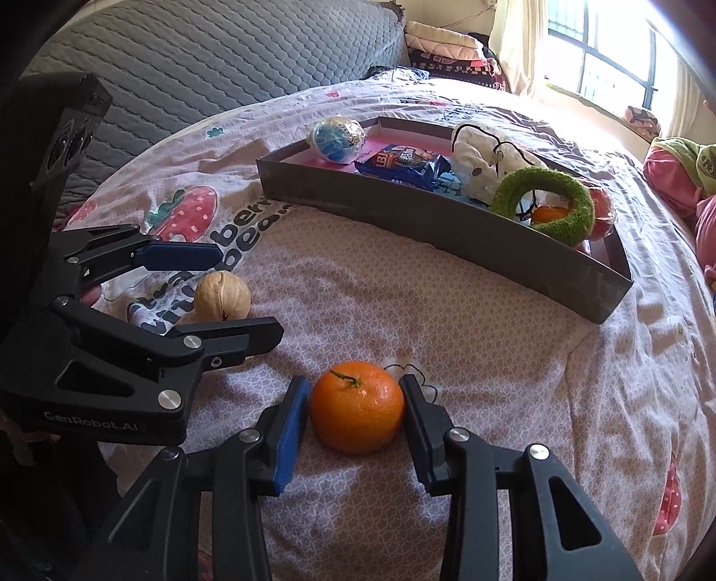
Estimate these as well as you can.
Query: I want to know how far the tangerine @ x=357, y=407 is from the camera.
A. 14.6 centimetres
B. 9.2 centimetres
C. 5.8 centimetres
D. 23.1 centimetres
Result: B
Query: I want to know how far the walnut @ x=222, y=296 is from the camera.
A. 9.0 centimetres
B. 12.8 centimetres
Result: B
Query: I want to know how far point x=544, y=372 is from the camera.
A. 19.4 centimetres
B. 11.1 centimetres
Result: B
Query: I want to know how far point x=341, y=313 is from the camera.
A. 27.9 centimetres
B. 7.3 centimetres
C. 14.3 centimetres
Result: C
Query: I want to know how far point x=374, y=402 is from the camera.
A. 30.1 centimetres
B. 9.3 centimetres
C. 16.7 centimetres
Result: B
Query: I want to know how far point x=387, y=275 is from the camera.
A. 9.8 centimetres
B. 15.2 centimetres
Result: B
